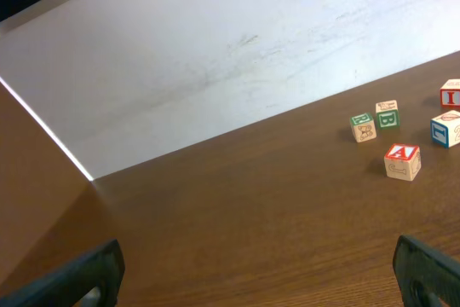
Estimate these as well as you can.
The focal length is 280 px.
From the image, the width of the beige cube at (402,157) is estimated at 3.8 centimetres.
